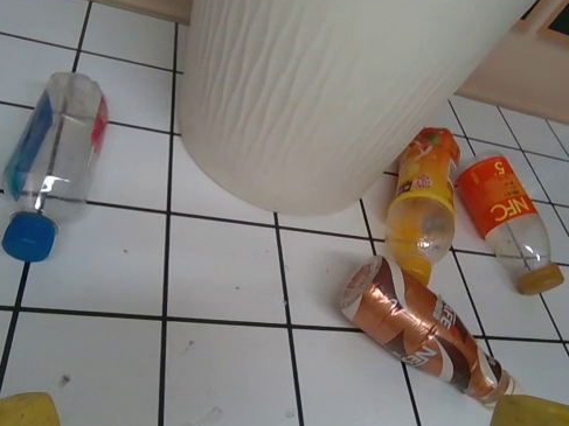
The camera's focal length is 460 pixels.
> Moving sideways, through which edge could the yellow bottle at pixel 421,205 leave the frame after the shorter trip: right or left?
Right.
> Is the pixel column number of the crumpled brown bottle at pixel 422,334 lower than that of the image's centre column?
No.
